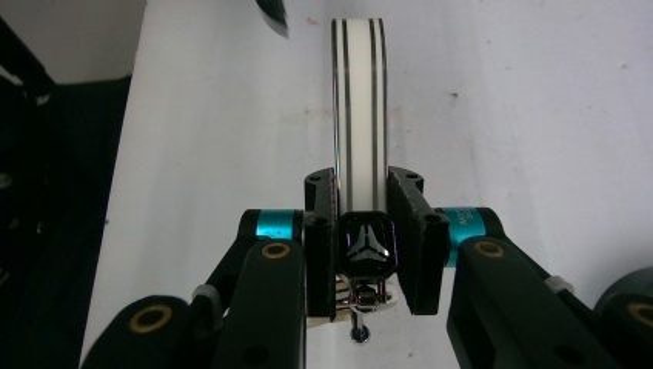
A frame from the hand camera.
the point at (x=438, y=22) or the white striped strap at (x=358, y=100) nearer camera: white striped strap at (x=358, y=100)
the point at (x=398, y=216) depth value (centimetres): 9.5
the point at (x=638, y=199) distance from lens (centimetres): 24.2
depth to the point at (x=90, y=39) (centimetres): 102.0
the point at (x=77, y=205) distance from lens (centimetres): 33.1
